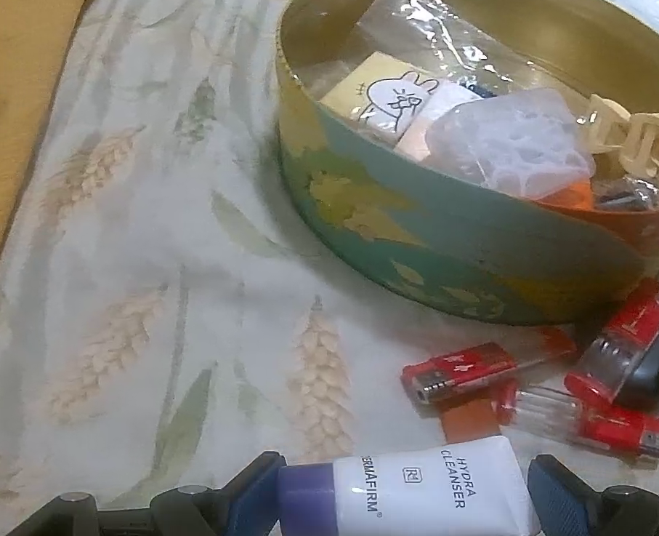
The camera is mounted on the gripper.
<question>From the camera, how far is pixel (614, 169)?</question>
<answer>0.292 metres</answer>
<question>Find which of the purple cap seen at (309, 505) and the round tin seen at (486, 266) lies farther from the camera.</question>
<answer>the round tin</answer>
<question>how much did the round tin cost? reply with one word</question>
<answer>unknown</answer>
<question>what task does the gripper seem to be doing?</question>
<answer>picking up or placing a cleanser tube</answer>
<question>So how far away from us is the spot seen at (138, 282) in this picture?</question>
<answer>0.252 metres</answer>
<question>Find which of pixel (618, 515) and pixel (315, 369) lies farther from the camera.</question>
<answer>pixel (315, 369)</answer>
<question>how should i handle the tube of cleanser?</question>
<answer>grip gently, don't squeeze hard</answer>
